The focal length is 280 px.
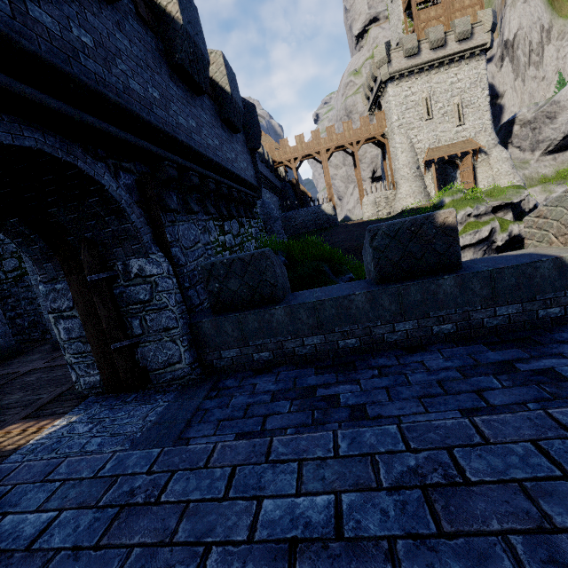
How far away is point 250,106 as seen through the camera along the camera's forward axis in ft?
38.7

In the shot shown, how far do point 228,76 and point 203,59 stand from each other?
85.8 inches

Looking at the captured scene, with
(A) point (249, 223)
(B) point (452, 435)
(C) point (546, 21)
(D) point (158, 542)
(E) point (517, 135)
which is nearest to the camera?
(D) point (158, 542)

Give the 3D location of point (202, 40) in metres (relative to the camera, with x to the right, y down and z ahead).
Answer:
(-1.86, -5.59, 6.52)

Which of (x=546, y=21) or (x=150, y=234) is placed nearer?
(x=150, y=234)

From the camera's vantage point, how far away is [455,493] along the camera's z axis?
3.90 feet

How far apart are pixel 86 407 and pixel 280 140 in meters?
37.7

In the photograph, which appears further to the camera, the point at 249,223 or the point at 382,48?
the point at 382,48

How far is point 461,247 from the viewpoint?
19859 millimetres

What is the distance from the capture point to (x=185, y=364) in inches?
193

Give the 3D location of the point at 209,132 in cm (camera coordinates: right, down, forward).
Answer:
(-194, -391, 734)

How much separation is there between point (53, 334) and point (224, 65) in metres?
10.4

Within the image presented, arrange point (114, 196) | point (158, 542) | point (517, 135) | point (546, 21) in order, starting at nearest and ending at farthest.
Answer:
point (158, 542) → point (114, 196) → point (517, 135) → point (546, 21)

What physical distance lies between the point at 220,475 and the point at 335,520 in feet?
2.22

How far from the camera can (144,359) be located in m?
4.97

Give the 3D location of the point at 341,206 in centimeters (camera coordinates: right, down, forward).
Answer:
(1607, -2181, 7975)

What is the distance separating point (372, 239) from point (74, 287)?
5.08 metres

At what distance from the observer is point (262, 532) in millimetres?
1205

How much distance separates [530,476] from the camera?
3.90ft

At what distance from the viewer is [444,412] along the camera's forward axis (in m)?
3.06

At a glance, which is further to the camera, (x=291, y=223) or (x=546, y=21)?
(x=546, y=21)

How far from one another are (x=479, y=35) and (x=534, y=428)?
4193 cm

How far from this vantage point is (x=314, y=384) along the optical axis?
13.7 ft
